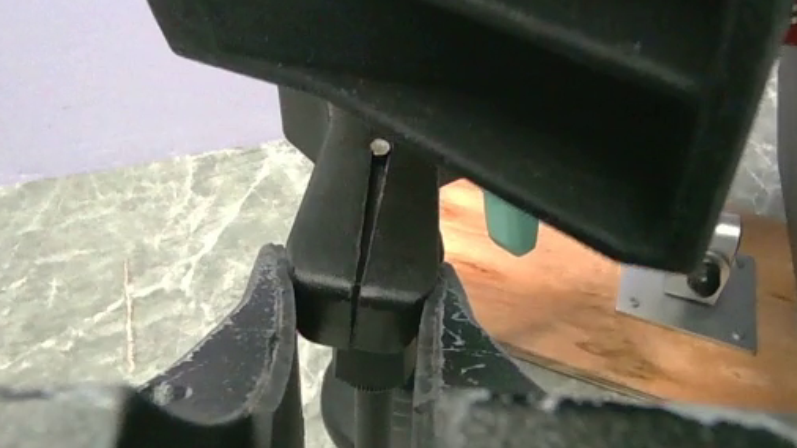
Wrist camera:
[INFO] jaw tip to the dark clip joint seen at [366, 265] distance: 3.4cm.
